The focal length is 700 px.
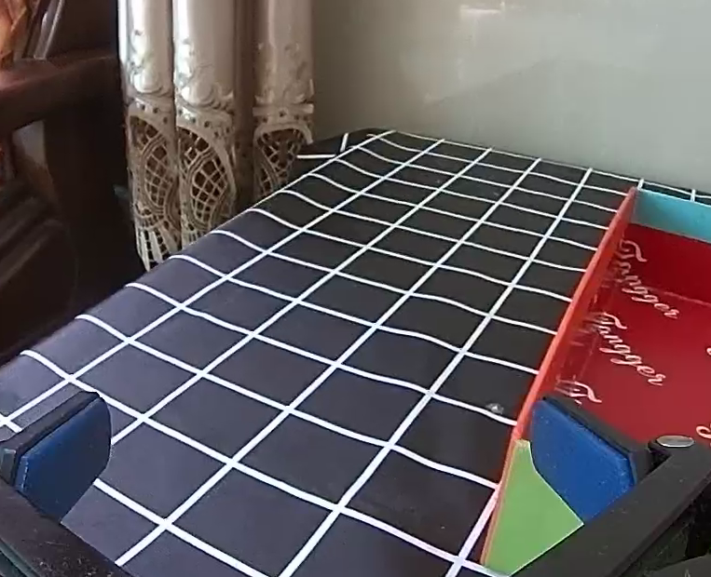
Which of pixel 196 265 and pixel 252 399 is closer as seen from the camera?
pixel 252 399

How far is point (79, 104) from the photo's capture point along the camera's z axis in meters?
0.638

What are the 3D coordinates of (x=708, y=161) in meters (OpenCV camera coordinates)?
(0.308, -0.105, 0.542)

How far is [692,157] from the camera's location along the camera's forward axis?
0.548 metres

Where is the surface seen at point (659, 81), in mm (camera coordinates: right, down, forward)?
(263, -173, 538)

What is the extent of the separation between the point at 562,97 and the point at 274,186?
28.0 centimetres

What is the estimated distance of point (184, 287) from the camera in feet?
1.206

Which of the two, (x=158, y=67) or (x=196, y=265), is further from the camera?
(x=158, y=67)

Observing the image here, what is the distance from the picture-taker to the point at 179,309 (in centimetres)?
34.7

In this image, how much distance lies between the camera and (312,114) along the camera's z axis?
25.73 inches

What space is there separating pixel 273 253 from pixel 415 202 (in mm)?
128

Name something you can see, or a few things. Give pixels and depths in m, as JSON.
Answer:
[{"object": "red cardboard box", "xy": [678, 327], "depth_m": 0.340}]

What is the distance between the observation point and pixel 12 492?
0.079m

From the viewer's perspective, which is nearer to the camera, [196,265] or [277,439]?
[277,439]

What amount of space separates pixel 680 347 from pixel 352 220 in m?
0.226

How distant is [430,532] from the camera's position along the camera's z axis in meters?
0.225

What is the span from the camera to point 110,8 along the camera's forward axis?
645mm
